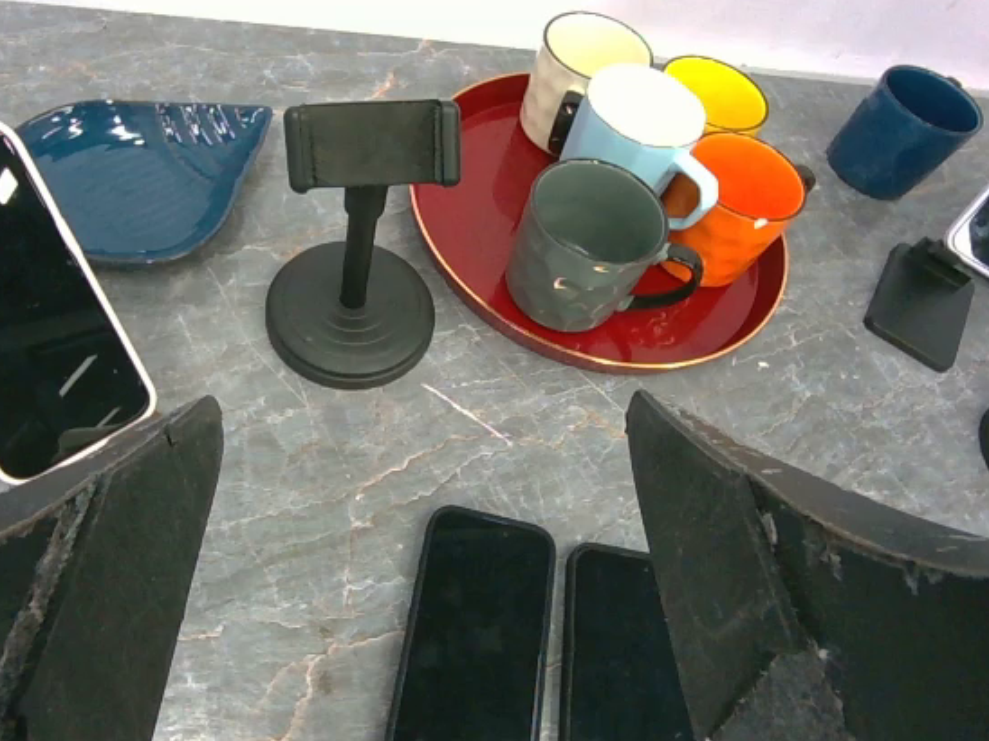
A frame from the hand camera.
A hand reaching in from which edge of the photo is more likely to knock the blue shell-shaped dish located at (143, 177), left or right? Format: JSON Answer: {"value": "left"}
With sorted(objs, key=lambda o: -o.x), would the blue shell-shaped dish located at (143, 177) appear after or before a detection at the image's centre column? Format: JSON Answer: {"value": "after"}
